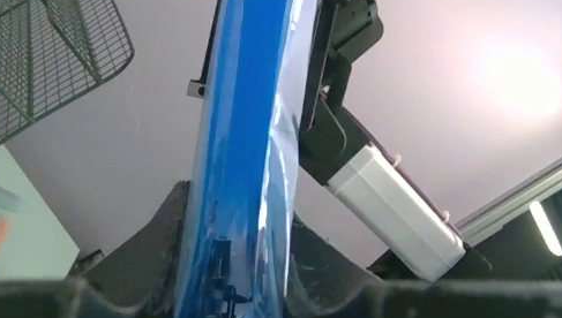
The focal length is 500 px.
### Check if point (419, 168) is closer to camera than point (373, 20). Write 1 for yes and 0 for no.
0

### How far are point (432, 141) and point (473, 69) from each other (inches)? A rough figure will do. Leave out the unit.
5

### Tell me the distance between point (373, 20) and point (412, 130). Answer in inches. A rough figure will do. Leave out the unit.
18

